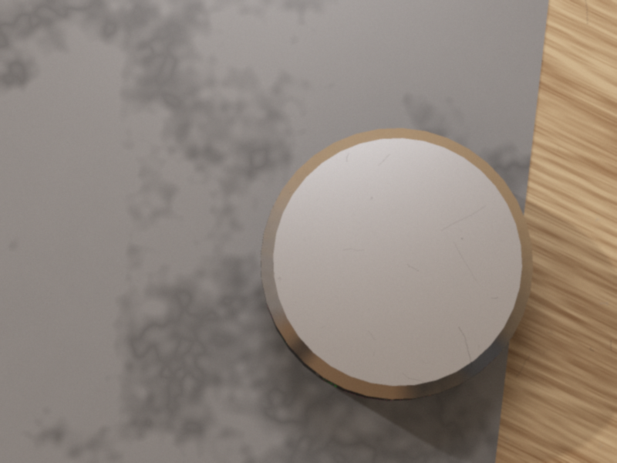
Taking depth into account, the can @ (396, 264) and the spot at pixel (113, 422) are 11 cm apart.
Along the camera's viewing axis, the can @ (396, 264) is 48 cm out.
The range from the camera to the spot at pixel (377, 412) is 51 cm.
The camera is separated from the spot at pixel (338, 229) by 49 cm.
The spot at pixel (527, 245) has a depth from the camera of 49 cm.
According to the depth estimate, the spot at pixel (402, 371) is 48 cm from the camera.
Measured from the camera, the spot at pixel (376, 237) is 49 cm away.
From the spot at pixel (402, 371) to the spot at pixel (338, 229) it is 5 cm.
